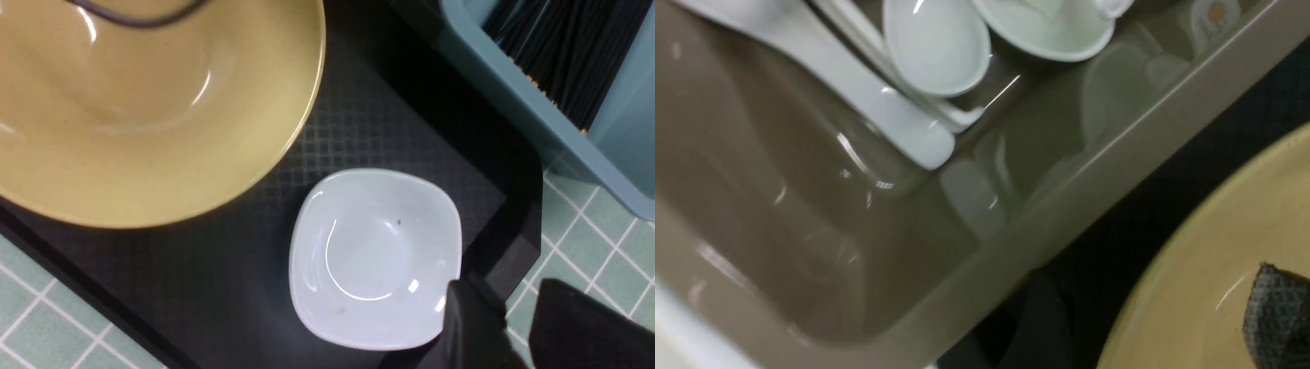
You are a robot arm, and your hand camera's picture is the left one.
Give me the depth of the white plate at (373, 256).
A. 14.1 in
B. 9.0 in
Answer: A. 14.1 in
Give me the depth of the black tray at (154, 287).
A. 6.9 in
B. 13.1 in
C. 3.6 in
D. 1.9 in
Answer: B. 13.1 in
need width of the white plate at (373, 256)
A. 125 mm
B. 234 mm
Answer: A. 125 mm
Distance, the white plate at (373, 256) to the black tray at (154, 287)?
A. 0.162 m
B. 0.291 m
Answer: A. 0.162 m
